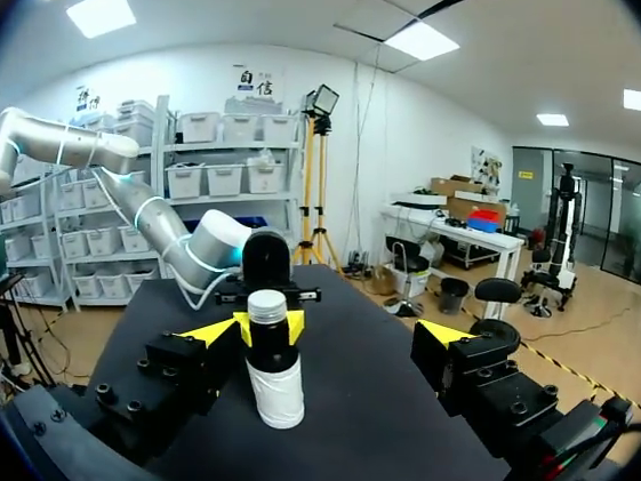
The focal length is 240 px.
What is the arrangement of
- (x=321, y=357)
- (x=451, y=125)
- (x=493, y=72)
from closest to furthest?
(x=321, y=357) < (x=493, y=72) < (x=451, y=125)

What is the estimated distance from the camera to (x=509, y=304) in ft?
6.180

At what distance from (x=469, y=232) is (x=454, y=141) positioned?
2266 mm

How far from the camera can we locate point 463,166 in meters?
3.309

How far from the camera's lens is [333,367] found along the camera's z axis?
15.36 inches

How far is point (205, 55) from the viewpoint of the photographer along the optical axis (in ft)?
5.555

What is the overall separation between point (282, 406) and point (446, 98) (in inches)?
160.27

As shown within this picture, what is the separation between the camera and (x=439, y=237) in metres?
3.088

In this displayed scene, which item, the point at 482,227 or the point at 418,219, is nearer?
the point at 482,227

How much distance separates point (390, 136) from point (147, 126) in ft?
8.580

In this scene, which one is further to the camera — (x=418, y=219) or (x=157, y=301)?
(x=418, y=219)

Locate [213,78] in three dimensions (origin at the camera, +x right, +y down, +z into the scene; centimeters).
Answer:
(-108.3, -160.2, 181.9)

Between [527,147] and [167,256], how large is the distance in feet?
20.443

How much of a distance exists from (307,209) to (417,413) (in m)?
1.742

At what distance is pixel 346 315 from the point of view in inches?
22.12

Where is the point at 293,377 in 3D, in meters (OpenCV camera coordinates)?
(-0.032, 0.155, 0.241)

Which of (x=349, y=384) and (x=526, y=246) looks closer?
(x=349, y=384)

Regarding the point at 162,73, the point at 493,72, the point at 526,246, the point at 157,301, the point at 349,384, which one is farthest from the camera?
the point at 526,246

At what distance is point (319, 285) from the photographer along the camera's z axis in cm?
72.8

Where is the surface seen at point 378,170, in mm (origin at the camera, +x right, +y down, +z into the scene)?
(686, -829, 2720)

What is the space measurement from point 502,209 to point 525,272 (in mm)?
1034

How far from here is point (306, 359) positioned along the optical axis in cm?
41.2

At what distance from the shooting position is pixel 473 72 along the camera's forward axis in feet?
6.402
